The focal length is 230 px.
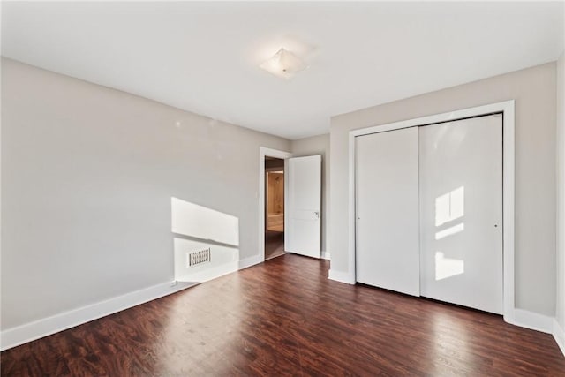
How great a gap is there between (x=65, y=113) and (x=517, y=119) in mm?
4344

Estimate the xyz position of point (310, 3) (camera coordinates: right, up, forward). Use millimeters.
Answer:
(168, 1118, 1386)

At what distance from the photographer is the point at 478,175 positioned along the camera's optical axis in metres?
2.44

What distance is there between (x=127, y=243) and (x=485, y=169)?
397 centimetres

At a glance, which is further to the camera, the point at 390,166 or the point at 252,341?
the point at 390,166

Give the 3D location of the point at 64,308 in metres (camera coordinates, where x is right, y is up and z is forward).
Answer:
(-2.05, -1.13, 2.16)

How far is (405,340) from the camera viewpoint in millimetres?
1993

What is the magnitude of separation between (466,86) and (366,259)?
234 centimetres

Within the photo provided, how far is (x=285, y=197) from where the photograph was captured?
5.00m

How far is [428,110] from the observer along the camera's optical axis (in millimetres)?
2701

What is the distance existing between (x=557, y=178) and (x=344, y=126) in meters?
2.18

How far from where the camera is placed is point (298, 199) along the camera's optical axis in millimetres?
4754

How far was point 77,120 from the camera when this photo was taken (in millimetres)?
2264

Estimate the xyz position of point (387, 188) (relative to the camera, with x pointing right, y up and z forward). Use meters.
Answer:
(1.38, 0.00, 3.01)

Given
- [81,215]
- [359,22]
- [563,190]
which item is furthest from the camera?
[81,215]

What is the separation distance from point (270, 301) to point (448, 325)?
1.81 meters

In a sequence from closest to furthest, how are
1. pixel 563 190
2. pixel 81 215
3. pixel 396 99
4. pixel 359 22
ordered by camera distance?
1. pixel 359 22
2. pixel 563 190
3. pixel 81 215
4. pixel 396 99

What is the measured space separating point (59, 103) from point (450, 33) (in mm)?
3377

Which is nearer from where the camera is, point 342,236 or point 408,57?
point 408,57

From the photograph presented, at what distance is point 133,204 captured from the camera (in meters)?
2.65

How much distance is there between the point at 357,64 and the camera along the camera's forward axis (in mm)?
2062

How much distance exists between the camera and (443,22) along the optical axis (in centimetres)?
156
